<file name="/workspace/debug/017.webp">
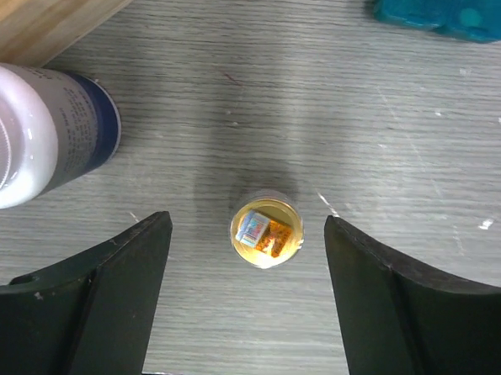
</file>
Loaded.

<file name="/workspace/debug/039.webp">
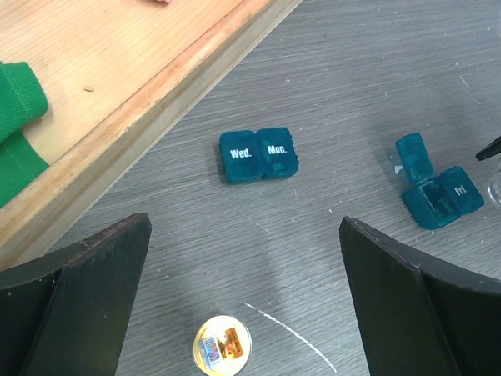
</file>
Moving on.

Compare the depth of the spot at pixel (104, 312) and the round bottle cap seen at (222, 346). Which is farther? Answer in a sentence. Of the spot at pixel (104, 312) and the round bottle cap seen at (222, 346), the more remote from the camera is the round bottle cap seen at (222, 346).
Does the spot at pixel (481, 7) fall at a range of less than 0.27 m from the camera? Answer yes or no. no
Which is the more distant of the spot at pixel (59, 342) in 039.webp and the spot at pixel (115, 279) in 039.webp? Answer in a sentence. Between the spot at pixel (59, 342) in 039.webp and the spot at pixel (115, 279) in 039.webp, the greater distance from the camera belongs to the spot at pixel (115, 279) in 039.webp.
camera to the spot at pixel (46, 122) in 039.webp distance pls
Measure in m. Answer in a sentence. The z-distance from the camera to the spot at pixel (46, 122) in 039.webp is 0.246 m.
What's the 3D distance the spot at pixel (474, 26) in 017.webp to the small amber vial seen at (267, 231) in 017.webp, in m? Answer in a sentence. The distance separating the spot at pixel (474, 26) in 017.webp and the small amber vial seen at (267, 231) in 017.webp is roughly 0.129 m.
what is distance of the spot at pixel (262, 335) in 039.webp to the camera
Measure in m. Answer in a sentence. Along the camera's viewing axis, the spot at pixel (262, 335) in 039.webp is 0.228 m out.
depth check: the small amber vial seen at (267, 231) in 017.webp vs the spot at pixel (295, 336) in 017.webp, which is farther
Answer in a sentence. Looking at the small amber vial seen at (267, 231) in 017.webp and the spot at pixel (295, 336) in 017.webp, the one further back is the spot at pixel (295, 336) in 017.webp.
